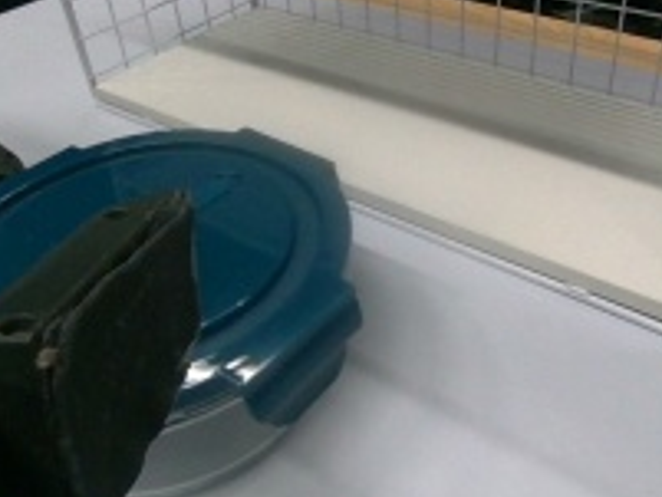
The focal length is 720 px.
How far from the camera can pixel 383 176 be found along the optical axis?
0.366 m

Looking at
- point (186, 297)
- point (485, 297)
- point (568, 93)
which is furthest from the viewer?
point (568, 93)

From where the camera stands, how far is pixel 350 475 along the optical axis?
25.2 centimetres

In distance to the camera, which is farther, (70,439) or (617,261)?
(617,261)

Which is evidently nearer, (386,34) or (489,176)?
(489,176)

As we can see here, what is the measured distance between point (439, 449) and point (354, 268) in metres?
0.103

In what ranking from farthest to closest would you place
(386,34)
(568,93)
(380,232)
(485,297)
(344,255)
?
(386,34) > (568,93) > (380,232) > (485,297) > (344,255)

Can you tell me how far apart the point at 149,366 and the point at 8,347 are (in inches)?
0.86

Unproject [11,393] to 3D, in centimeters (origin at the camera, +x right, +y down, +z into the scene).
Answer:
(-2.8, 1.3, 6.7)

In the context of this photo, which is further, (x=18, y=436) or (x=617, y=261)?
(x=617, y=261)

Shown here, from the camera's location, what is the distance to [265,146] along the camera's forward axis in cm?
28.2

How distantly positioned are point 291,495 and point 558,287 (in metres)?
0.141

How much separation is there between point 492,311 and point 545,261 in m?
0.032

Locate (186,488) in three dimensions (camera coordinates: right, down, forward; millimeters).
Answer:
(-47, 79, 249)

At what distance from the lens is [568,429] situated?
10.03 inches

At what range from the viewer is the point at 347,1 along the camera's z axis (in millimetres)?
557

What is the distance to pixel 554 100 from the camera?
40.7 centimetres

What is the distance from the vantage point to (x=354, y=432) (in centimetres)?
26.5

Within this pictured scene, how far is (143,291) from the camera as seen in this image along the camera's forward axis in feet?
0.270

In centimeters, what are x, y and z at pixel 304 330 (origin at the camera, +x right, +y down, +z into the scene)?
(-0.7, 2.3, 20.3)

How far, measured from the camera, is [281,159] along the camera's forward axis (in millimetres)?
272

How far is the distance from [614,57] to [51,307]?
470 millimetres
